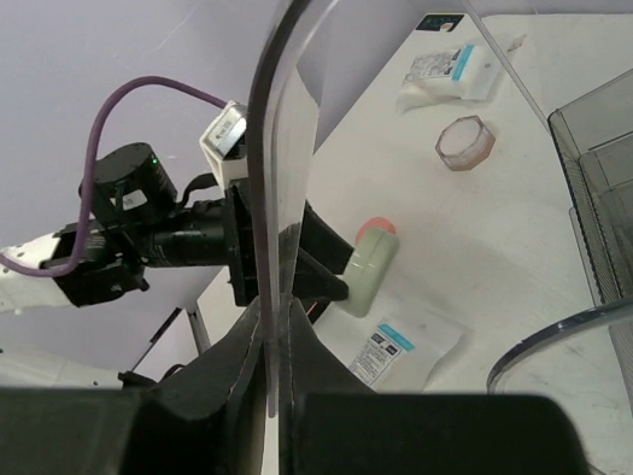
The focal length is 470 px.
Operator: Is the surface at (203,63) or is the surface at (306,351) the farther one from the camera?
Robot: surface at (203,63)
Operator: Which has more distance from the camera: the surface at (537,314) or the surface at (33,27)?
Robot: surface at (33,27)
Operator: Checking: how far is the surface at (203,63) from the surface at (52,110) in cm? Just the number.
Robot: 25.1
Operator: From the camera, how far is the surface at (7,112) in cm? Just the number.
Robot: 70.3
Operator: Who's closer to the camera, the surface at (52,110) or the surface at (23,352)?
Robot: surface at (23,352)
